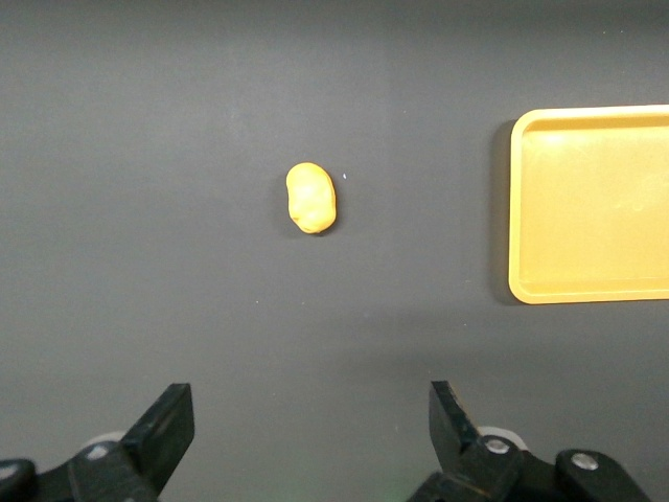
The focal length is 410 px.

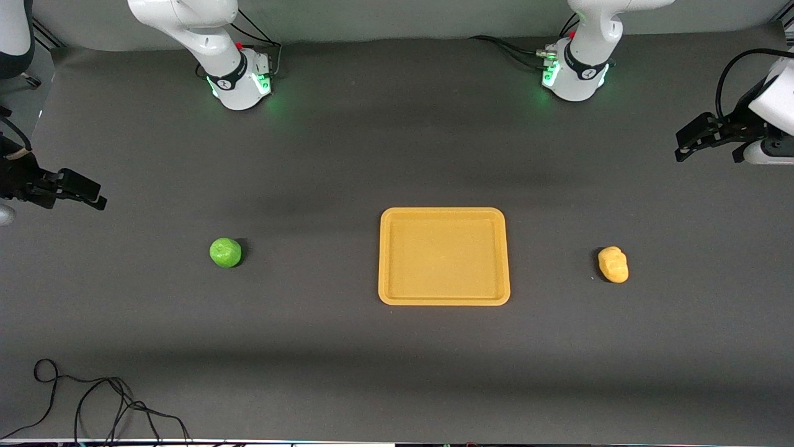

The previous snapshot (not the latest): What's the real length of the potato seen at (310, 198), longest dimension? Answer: About 9.4 cm.
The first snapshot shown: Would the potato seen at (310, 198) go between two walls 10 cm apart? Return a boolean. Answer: True
